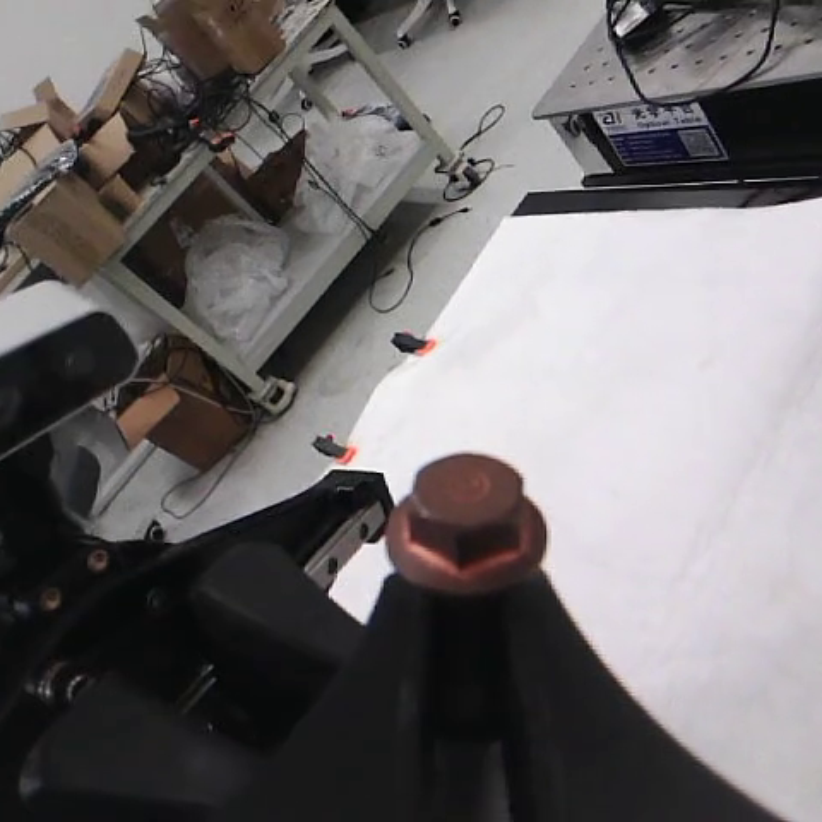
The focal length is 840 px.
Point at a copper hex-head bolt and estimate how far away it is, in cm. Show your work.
Position in the image: (466, 535)
Edge pixels: (394, 562), (524, 497)
Apparent size = √((524 − 394)² + (562 − 497)²) = 145 px
Real size ≈ 1.7 cm
Depth = focal length × real size ÷ apparent size = 840 × 1.7 ÷ 145 = 9.8 cm
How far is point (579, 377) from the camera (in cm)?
62.9
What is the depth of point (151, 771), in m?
0.134
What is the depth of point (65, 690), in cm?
15.6
